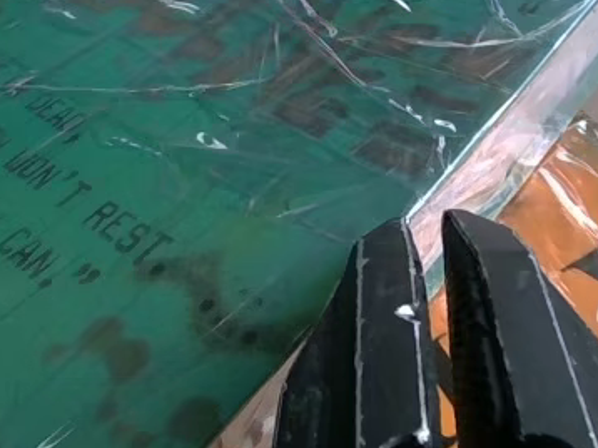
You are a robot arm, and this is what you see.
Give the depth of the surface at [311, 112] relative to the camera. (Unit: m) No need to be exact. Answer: approx. 0.13 m
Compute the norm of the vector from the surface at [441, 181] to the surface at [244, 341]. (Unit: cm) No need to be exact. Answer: approx. 4 cm
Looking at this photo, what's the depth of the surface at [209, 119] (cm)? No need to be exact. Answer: approx. 13 cm
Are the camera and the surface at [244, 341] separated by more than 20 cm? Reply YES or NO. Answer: NO
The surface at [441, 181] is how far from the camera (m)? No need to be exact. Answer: approx. 0.11 m
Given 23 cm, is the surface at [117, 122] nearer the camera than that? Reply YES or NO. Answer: YES
